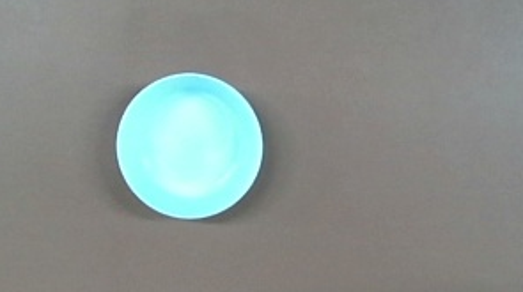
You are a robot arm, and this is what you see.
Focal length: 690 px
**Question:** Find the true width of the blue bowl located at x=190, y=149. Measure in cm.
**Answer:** 12

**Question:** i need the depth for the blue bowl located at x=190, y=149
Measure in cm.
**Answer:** 59

